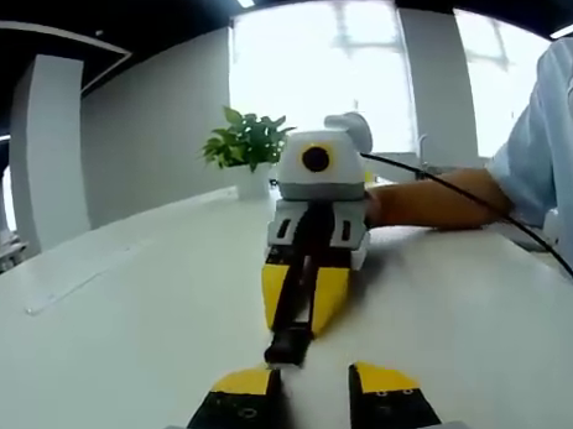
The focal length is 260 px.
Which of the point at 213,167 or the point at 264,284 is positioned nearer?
the point at 264,284

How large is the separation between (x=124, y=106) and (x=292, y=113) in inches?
84.64

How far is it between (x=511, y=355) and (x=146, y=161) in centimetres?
323.2

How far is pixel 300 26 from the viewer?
2.274 meters

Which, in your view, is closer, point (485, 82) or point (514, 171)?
point (514, 171)

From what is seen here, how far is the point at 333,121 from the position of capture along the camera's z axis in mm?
246

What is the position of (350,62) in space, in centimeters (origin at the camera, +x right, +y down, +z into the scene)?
(60.2, -154.2, 225.8)

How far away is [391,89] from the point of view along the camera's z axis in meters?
2.224

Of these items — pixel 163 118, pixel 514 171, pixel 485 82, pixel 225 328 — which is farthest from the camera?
pixel 163 118

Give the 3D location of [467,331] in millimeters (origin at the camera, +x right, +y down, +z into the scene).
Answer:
(113, 72, 124)

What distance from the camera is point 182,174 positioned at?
8.723ft

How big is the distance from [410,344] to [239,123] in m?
0.978

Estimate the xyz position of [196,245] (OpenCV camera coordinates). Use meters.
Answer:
(-0.145, 0.047, 0.401)

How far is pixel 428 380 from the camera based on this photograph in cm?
9.7

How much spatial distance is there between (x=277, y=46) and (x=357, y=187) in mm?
2772

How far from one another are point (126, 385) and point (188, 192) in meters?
2.760

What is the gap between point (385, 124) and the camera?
2.298 metres

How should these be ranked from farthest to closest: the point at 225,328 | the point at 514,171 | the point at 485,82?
the point at 485,82 → the point at 514,171 → the point at 225,328

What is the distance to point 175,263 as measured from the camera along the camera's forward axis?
1.051ft

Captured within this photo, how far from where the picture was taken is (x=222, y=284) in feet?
0.806

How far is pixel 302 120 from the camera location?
2.466 metres

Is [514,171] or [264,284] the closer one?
[264,284]

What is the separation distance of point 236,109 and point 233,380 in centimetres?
274.4
